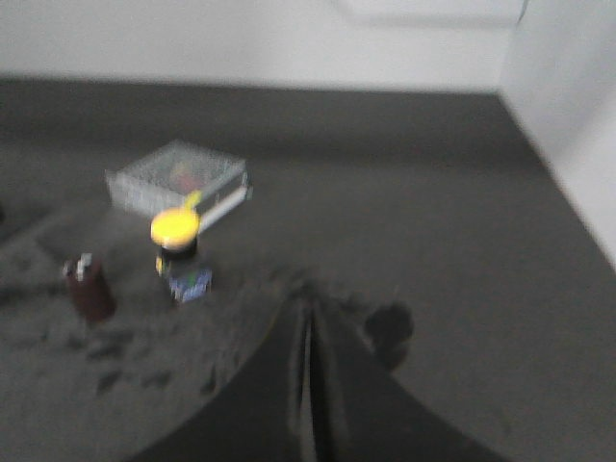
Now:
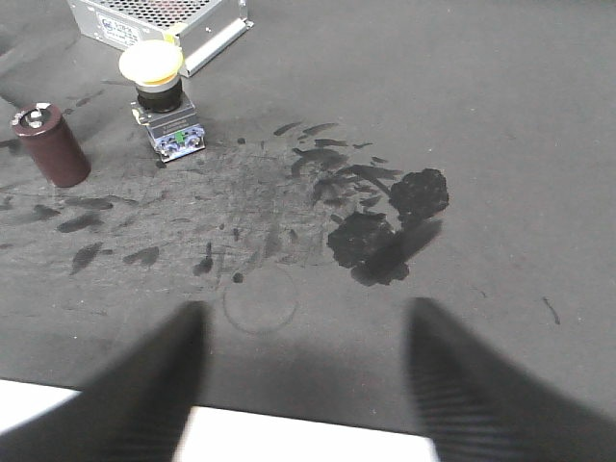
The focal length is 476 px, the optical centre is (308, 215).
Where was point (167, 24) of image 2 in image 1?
[186, 192]
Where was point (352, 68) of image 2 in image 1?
[332, 226]
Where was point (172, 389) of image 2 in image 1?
on the gripper
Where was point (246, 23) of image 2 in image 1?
[247, 191]
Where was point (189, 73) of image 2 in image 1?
[200, 231]
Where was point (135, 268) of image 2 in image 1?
[150, 389]
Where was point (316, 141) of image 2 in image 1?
[302, 283]
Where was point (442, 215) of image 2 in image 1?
[407, 342]
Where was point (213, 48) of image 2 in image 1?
[220, 211]
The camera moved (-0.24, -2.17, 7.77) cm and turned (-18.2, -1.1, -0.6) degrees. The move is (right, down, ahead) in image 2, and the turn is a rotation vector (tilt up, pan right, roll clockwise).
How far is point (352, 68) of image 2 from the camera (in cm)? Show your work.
In image 1: (332, 226)
Lens distortion: small
With the camera's turn undone = (332, 226) rotated by (18.2, 1.1, 0.6) degrees = (343, 71)
Shift in x = 343 − 352 = -9 px, too small to triangulate
Depth ≈ 41.7 cm
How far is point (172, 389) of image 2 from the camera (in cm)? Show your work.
In image 1: it moves with the camera, so can't triangulate
Depth ≈ 7.8 cm
